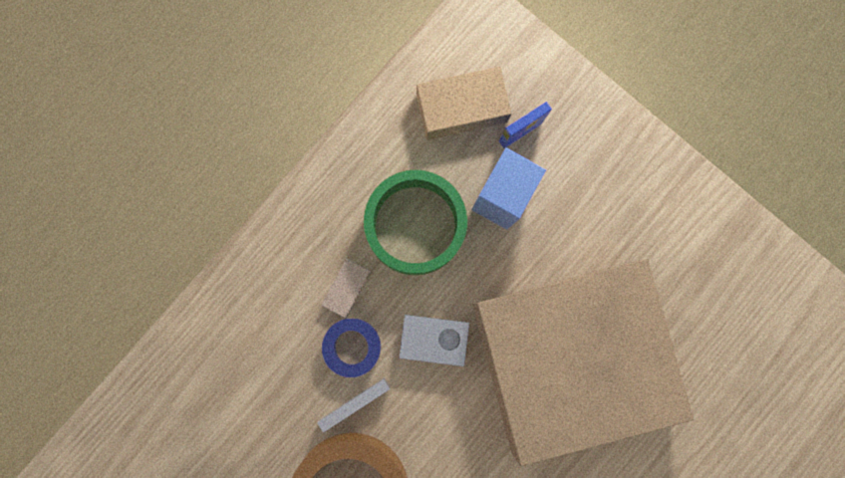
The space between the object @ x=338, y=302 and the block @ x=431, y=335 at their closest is 48 millimeters.
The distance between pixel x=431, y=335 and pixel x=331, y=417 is 118 millimeters.
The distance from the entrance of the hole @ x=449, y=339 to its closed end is 18 millimeters.
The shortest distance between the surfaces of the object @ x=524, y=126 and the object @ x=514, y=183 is 20 millimeters.
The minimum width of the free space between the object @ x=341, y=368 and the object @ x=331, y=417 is 13 millimeters.
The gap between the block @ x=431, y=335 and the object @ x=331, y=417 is 24 millimeters.
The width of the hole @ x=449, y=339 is 20 millimeters.
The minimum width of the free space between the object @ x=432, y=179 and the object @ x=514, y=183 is 9 millimeters.
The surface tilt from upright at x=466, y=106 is 90°.
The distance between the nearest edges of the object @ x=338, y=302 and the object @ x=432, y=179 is 13 millimeters.
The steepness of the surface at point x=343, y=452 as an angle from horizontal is 0°.
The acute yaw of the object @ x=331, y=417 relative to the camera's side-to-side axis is 33°.
